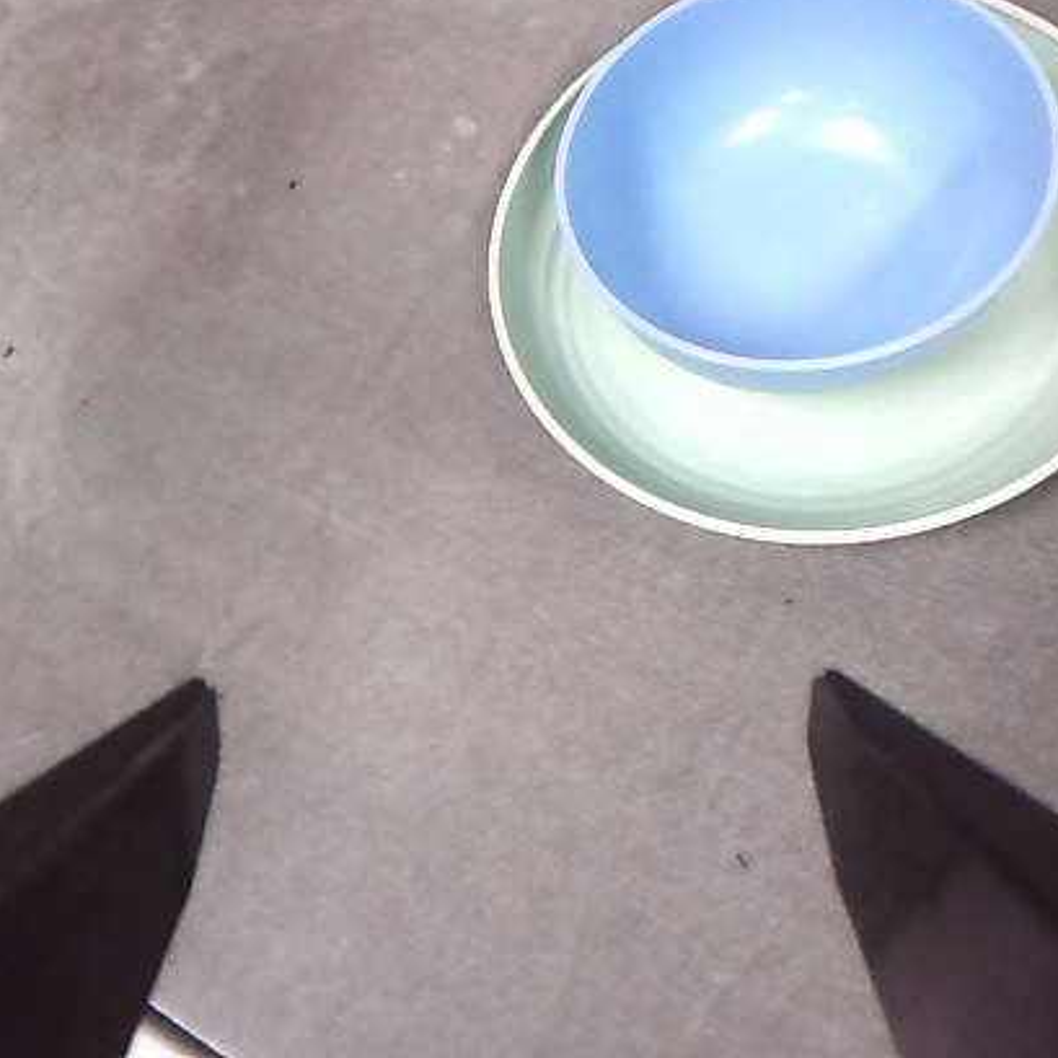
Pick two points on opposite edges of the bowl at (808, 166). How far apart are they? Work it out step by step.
Physical size ≈ 13.1 cm
Opposite edges: (605, 291), (1020, 42)
Apparent size = √((1020 − 605)² + (291 − 42)²) = 484 px
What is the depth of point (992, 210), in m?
0.336
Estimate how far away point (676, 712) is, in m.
0.325
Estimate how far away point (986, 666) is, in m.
0.311
